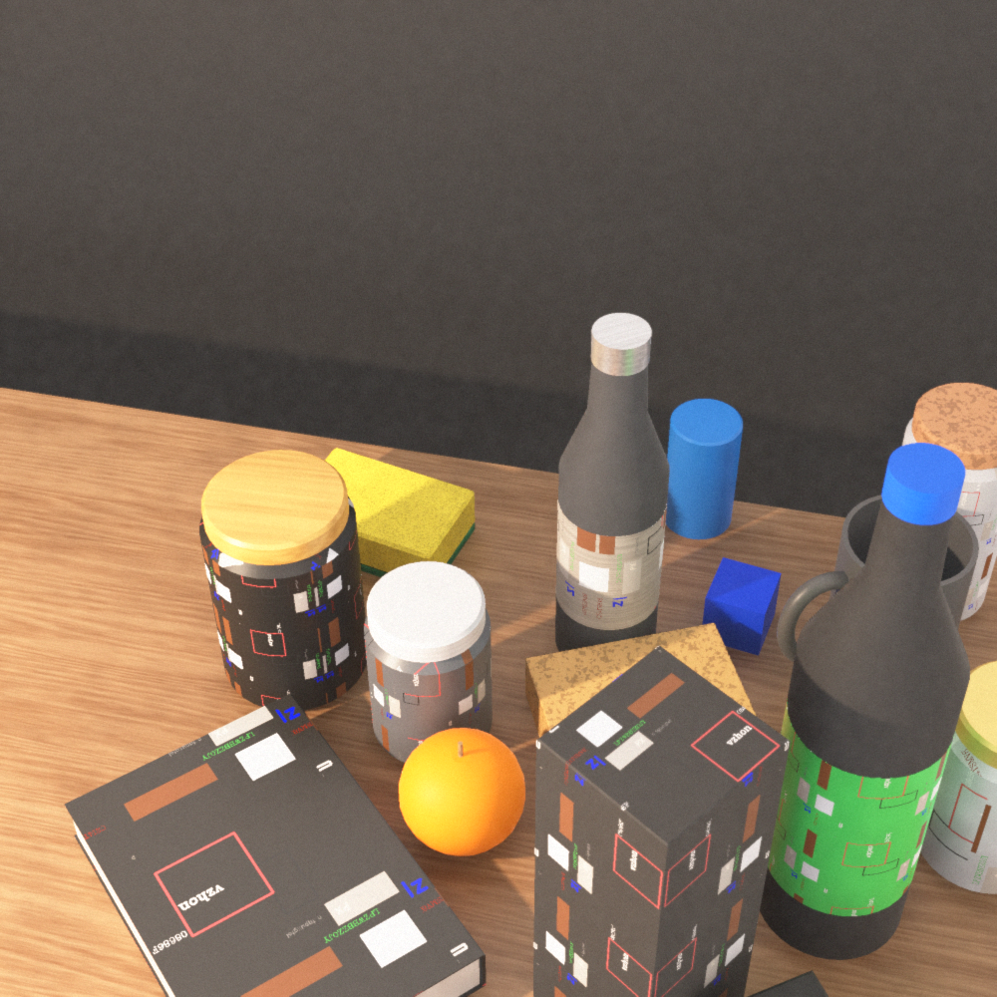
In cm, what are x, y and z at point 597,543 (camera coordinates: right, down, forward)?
(5.4, 2.5, 89.5)

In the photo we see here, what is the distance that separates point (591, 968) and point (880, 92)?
72.6 centimetres

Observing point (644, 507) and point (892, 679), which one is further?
point (644, 507)

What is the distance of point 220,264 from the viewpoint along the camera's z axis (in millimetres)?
1465

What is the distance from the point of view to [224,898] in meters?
0.827

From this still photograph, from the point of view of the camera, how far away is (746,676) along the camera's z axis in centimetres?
96.7

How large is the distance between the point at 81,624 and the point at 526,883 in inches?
12.81

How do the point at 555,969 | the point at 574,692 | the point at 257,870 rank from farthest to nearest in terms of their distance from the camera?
the point at 574,692 > the point at 257,870 > the point at 555,969

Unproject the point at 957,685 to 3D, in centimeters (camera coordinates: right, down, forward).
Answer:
(19.8, 8.0, 71.0)

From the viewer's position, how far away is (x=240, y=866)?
840mm

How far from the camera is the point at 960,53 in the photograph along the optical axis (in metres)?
1.173

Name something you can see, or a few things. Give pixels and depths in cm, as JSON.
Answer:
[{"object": "bottle", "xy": [611, 498], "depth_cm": 87.2}, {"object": "jar", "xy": [427, 655], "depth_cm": 85.3}]

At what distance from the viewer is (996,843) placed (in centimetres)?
82.3

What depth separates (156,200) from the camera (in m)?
1.433

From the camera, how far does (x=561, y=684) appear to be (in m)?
0.922

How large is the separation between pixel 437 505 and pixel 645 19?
427mm

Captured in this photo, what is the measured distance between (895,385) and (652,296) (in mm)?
217
